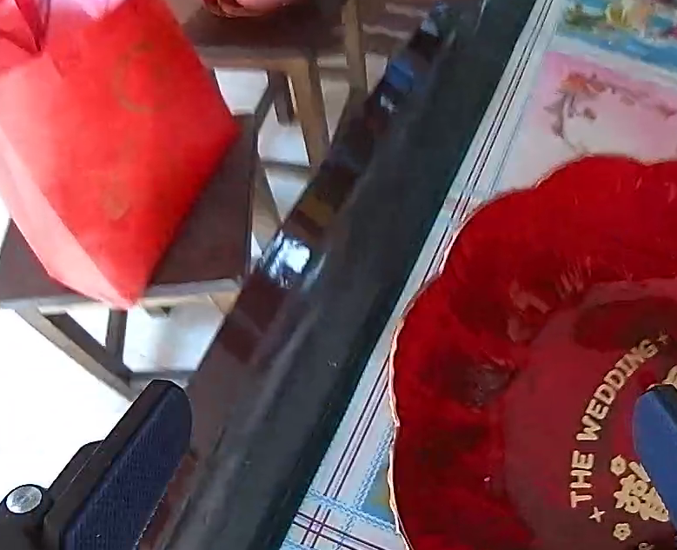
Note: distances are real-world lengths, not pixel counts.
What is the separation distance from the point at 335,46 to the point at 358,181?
587 millimetres

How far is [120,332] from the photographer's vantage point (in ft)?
2.874

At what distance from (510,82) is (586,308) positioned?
5.62 inches

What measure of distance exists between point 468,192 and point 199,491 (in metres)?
0.170

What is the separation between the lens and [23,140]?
34.5 centimetres

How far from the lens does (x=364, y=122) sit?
0.271 meters

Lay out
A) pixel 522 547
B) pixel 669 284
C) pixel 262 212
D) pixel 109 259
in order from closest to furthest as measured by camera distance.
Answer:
pixel 522 547 < pixel 669 284 < pixel 109 259 < pixel 262 212

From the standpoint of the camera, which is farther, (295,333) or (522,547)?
(295,333)

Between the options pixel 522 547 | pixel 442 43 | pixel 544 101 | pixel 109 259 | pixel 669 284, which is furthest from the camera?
pixel 109 259

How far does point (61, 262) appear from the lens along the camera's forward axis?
50.7cm

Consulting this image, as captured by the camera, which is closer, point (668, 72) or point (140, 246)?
point (668, 72)

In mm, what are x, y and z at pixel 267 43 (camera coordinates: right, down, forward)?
(-115, -345, 755)

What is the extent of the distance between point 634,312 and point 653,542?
9.4cm

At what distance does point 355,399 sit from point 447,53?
8.01 inches

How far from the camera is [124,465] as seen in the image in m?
0.085

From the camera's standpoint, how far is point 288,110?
49.51 inches

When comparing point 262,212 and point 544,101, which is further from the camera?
point 262,212

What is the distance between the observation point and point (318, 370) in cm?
19.8

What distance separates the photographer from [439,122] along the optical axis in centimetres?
25.9

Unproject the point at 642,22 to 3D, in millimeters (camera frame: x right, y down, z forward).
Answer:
(209, -177, 301)

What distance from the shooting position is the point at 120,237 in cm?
46.9

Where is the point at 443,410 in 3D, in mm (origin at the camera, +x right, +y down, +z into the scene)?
(37, 49, 187)

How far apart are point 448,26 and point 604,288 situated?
196 mm
